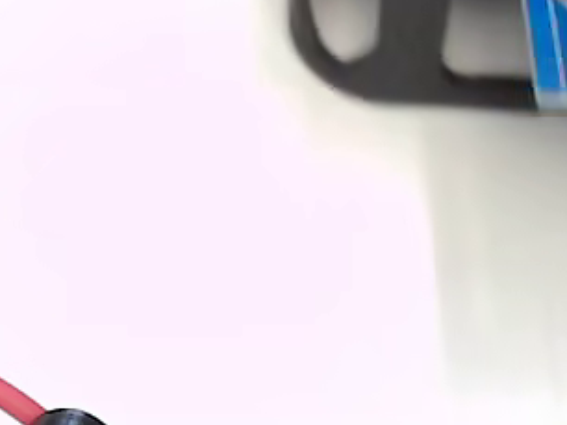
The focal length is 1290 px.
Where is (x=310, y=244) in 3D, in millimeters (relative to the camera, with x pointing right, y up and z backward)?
(7, -8, -340)

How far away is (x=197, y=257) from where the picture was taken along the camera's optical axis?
13.27 inches

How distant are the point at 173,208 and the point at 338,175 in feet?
0.15

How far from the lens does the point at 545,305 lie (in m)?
0.33

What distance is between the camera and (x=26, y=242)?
1.106 feet

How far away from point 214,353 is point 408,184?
73 millimetres

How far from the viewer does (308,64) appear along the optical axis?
37.1 centimetres

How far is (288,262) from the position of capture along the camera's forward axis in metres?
0.34

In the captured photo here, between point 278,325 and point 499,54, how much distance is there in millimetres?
112

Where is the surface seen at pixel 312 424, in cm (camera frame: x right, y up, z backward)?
(0.7, -5.2, -31.3)

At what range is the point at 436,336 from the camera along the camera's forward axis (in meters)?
0.33

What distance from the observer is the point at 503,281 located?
1.100 feet

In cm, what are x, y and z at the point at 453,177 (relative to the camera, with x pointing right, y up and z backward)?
(4.7, 1.0, -35.1)

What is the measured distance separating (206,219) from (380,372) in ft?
0.21

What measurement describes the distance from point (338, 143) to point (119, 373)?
90mm

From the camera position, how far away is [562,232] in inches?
13.52

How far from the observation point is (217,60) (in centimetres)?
37.0

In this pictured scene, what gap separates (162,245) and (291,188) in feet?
0.13
